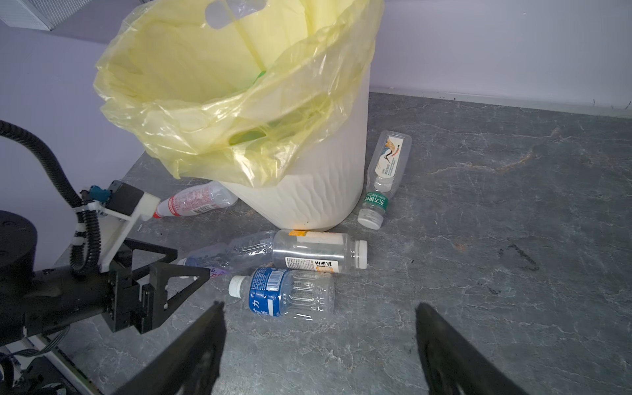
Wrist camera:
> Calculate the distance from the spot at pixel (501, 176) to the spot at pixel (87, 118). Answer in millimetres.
920 millimetres
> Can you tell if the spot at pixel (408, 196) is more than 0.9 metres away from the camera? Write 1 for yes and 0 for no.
0
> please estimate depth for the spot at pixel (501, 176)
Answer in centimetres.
38.7 centimetres
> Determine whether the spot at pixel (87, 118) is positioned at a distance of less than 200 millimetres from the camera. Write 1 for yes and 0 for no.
0
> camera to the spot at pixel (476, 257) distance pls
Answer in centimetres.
33.8 centimetres
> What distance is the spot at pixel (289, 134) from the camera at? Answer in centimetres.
17.5 centimetres
